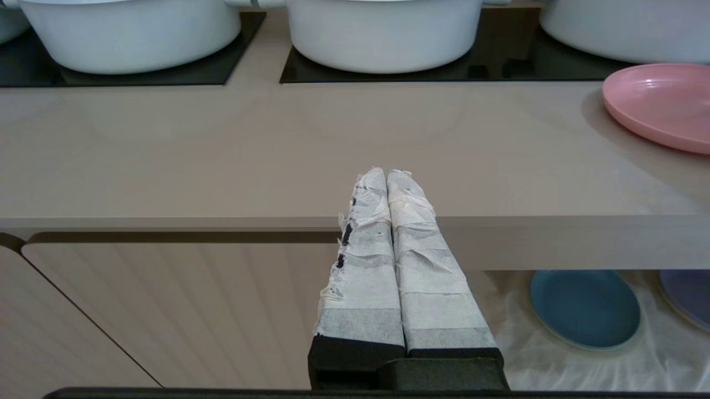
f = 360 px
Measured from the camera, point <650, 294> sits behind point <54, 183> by 34.6 cm.
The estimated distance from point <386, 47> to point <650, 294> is 70.6 cm.
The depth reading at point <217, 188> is 35.6 cm.
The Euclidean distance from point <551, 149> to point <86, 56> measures 63.4 cm.
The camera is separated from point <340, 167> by 37.9 cm.
